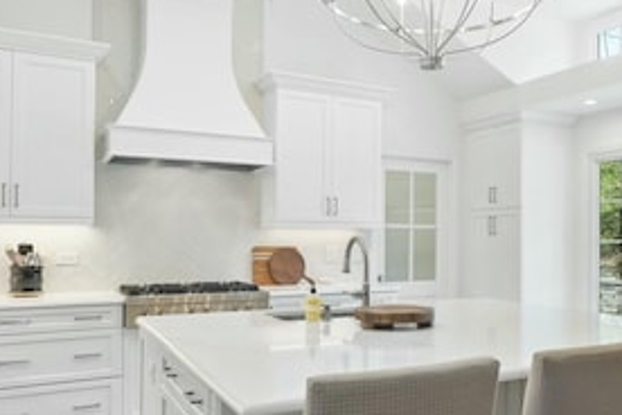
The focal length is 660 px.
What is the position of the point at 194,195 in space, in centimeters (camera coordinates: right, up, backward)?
(-82, 9, -513)

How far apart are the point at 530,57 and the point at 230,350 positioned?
4227 millimetres

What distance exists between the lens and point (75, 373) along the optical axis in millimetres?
4247

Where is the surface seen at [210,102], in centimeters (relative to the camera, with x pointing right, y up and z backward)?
(-67, 73, -487)

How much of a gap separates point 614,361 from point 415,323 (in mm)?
1119

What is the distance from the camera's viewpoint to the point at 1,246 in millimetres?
4675

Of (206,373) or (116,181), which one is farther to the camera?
(116,181)

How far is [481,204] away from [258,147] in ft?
7.01

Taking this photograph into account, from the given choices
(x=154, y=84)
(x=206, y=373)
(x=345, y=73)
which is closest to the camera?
(x=206, y=373)

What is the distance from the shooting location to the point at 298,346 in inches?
87.0

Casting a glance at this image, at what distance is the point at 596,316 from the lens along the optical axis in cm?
284

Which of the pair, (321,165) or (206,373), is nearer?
(206,373)

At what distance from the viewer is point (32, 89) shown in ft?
14.6

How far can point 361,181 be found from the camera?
17.4ft

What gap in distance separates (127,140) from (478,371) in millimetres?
3547

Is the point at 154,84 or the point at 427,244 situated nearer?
the point at 154,84

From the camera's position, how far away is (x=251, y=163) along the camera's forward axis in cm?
492

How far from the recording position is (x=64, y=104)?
178 inches

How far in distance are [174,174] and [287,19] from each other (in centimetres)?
156

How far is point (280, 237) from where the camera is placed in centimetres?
538

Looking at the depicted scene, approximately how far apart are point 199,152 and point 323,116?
39.7 inches

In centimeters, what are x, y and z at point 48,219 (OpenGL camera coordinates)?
(-160, -9, -446)

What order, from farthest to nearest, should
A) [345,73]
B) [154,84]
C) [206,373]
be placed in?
1. [345,73]
2. [154,84]
3. [206,373]
